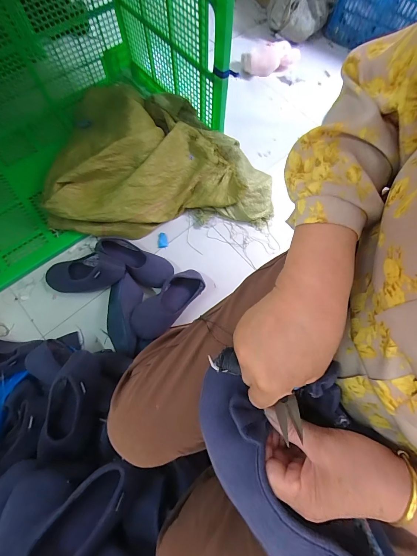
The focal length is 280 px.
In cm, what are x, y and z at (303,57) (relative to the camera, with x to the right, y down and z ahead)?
(40.4, -94.2, 117.6)

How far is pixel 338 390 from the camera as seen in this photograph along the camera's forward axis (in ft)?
0.87

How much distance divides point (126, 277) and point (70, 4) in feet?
2.91

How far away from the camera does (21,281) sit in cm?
85.1

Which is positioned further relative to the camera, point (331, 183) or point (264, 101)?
point (264, 101)

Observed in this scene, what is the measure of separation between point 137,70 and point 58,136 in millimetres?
410

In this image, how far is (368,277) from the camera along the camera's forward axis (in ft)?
0.82

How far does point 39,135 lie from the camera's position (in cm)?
99.4

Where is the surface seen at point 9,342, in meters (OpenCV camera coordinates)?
(-0.553, 0.180, 0.765)

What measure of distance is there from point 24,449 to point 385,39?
0.84 metres

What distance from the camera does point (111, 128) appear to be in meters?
0.87

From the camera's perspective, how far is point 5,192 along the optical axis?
0.93m

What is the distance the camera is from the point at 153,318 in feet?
2.24

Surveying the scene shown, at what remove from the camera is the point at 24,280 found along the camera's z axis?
0.85 meters

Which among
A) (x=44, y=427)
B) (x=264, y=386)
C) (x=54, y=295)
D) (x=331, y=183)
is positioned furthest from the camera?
(x=54, y=295)

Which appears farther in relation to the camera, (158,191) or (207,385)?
(158,191)

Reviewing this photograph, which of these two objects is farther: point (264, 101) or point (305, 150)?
point (264, 101)

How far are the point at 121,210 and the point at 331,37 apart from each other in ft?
4.12

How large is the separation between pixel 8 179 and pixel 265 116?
1.04 m

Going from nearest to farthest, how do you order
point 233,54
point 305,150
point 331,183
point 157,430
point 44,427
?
point 331,183, point 305,150, point 157,430, point 44,427, point 233,54

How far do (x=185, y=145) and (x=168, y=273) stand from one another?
42.5 centimetres

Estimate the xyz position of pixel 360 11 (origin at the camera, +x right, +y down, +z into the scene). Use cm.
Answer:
(62.2, -109.1, 112.9)

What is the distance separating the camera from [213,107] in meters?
0.89
